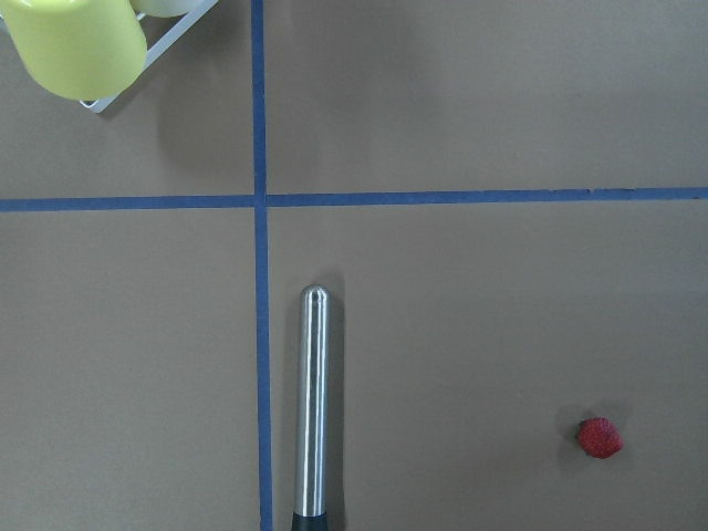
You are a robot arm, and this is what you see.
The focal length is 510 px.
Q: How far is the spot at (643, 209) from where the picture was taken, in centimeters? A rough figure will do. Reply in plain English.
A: The camera sees the spot at (643, 209) at a depth of 42 centimeters.
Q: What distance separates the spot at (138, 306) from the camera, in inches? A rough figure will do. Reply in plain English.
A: The spot at (138, 306) is at a depth of 16 inches.
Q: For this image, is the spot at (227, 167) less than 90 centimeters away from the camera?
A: yes
